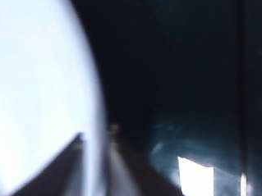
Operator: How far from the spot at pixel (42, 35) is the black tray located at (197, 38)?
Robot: approx. 6.5cm
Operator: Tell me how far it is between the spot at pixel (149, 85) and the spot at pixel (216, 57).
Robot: approx. 2.7cm
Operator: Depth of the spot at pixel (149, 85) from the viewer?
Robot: approx. 14.7cm
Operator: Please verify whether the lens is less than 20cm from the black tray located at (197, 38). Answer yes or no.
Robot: yes
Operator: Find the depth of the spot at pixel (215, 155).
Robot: approx. 14.3cm
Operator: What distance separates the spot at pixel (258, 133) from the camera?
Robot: approx. 13.5cm
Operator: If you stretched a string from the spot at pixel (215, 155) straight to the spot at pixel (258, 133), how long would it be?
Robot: approx. 1.8cm
